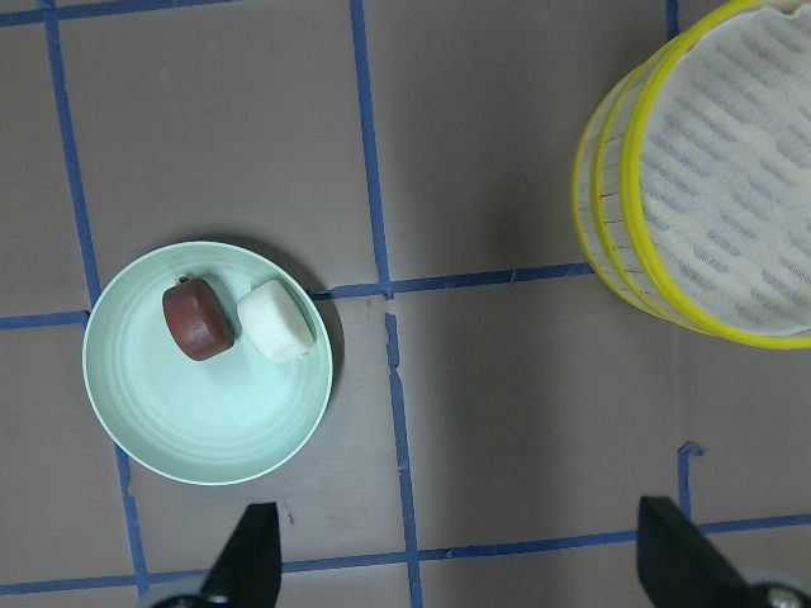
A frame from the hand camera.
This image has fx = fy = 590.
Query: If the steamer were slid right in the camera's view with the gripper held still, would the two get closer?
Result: No
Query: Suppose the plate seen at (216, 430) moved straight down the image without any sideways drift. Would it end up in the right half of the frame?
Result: No
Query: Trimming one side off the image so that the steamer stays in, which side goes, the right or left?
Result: Left
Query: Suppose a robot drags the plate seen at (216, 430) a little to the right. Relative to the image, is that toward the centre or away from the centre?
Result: Toward the centre
